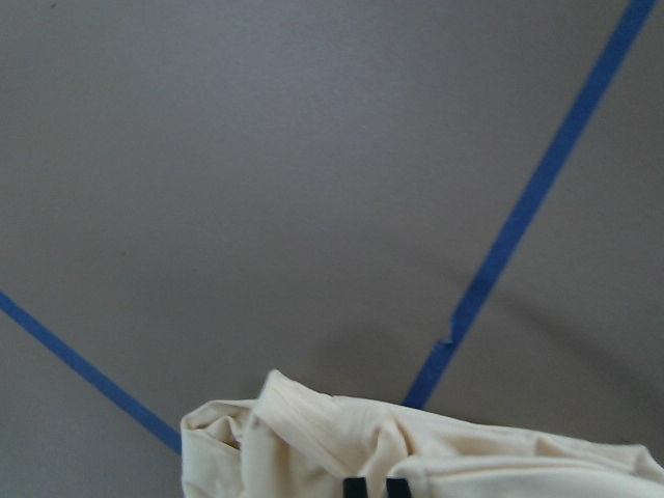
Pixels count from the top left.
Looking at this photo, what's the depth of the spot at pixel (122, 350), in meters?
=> 0.288 meters
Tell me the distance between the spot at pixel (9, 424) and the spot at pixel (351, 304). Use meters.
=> 0.244 meters
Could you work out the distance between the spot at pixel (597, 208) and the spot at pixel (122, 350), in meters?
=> 0.268 meters
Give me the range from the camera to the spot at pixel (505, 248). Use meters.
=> 0.228 meters
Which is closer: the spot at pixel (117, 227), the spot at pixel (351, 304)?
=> The spot at pixel (351, 304)
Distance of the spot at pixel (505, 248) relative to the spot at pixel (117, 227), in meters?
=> 0.225 meters
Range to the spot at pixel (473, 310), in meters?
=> 0.230 meters
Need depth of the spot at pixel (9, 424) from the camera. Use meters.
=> 0.310 meters
